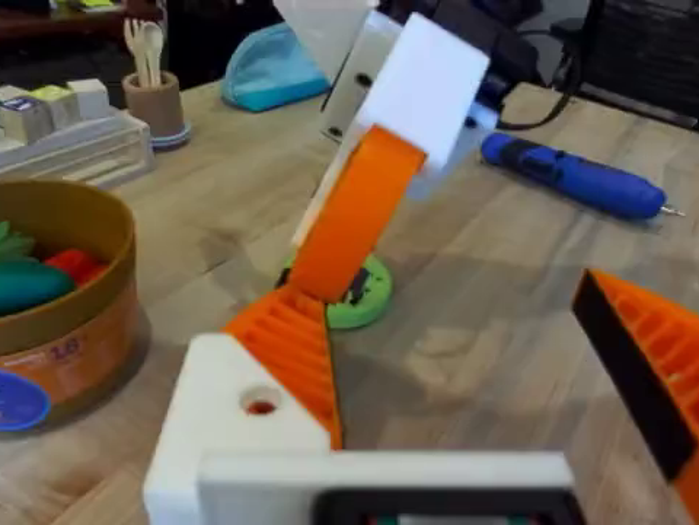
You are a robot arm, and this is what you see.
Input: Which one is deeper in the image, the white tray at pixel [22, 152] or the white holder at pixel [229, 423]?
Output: The white tray.
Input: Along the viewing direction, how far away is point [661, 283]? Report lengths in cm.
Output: About 50 cm.
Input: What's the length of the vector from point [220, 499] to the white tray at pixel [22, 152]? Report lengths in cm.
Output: About 48 cm.
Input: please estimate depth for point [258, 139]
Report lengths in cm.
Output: About 65 cm.
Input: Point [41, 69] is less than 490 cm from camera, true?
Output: Yes.
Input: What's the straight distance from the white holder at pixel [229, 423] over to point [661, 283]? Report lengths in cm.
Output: About 51 cm.
